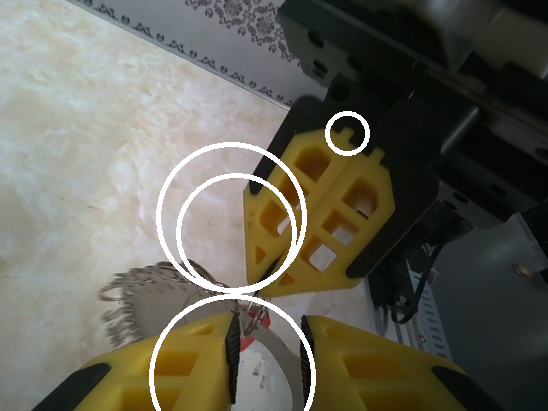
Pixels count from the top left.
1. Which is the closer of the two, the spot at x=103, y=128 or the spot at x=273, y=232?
the spot at x=273, y=232
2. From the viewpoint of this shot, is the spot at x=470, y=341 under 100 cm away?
yes
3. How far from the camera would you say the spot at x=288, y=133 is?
10.9 cm
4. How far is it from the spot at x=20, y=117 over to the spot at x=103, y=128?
7.3 cm
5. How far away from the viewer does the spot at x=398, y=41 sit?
9.6 cm
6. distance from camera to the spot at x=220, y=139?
44.7 cm
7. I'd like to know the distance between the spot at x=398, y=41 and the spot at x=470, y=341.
49.1 cm
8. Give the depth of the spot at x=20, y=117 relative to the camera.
32.1 cm
